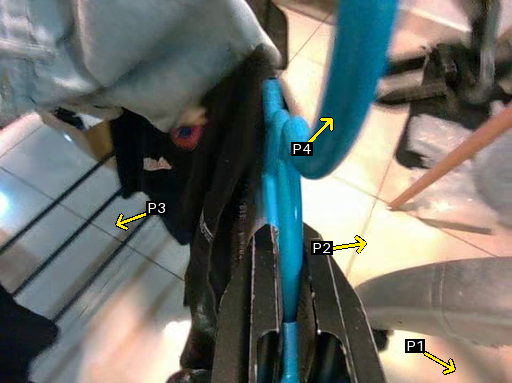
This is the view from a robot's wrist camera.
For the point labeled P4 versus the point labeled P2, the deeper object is the point labeled P2.
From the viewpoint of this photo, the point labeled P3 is 94.4 cm away.
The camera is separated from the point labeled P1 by 84.7 cm.
